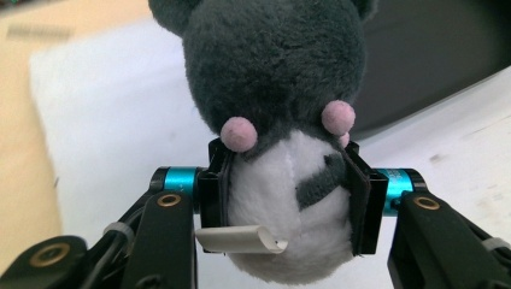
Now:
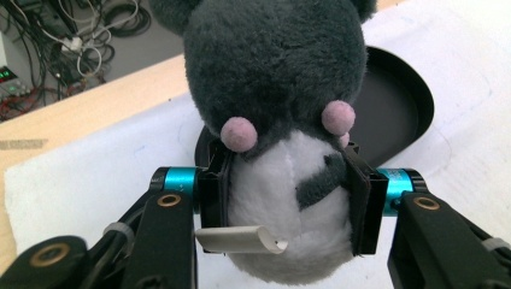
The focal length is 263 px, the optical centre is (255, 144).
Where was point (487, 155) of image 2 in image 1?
out of view
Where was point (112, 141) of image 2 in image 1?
[150, 34]
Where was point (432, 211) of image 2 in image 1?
on the gripper
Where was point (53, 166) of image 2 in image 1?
[83, 56]
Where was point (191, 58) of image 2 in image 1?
on the gripper
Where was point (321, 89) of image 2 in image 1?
on the gripper
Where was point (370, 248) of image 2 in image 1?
on the gripper
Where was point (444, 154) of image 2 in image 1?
out of view
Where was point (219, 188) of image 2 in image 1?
on the gripper
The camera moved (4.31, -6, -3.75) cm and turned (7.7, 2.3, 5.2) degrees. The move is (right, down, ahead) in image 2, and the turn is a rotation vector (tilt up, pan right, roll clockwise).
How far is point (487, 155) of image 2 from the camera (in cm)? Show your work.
In image 1: out of view, so can't triangulate
Estimated depth ≈ 31.5 cm
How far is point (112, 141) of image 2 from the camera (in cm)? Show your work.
In image 1: (150, 34)
Lens distortion: small
Without the rotation = (150, 34) rotated by (-7.7, -2.3, -5.2) degrees = (135, 82)
Shift in y = 82 - 141 = -59 px
Pixels from centre = 82 - 144 = -62 px
Depth = (focal length · move down - pixels from centre · move ahead) / shift = (263 · (-6) - (-62) · (-3.75)) / (-59) = (-1578 - 232.5) / (-59) = -1810.5 / (-59) = 30.7 cm
